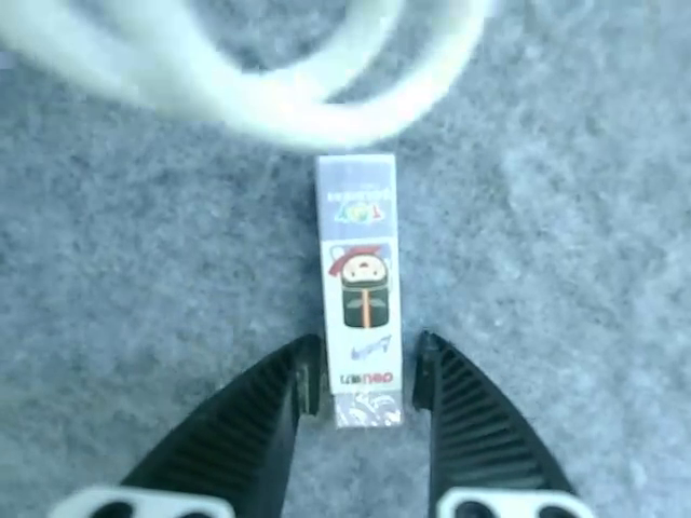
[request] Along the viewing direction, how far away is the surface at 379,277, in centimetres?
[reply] 10.7
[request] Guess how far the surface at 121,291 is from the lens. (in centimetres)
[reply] 11.8
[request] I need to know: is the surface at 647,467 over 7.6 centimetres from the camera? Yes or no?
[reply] Yes
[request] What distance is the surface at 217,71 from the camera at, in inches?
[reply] 4.2
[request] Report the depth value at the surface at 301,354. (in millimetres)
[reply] 109
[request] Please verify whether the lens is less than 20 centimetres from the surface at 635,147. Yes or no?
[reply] Yes
